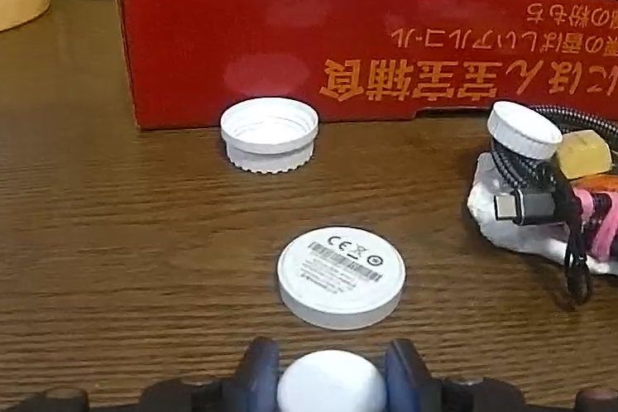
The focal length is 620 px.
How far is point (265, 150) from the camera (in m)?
0.246
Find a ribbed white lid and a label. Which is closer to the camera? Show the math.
Ribbed white lid: at (270, 134), depth ≈ 24.9 cm
Label: at (342, 276), depth ≈ 19.3 cm
Compare the depths: 19.3 < 24.9
Closer to the camera: label
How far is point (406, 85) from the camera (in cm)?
28.2
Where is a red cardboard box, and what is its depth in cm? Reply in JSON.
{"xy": [421, 64], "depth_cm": 27.6}
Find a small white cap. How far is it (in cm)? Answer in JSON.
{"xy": [332, 411], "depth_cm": 14.0}
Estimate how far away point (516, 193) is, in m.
0.197
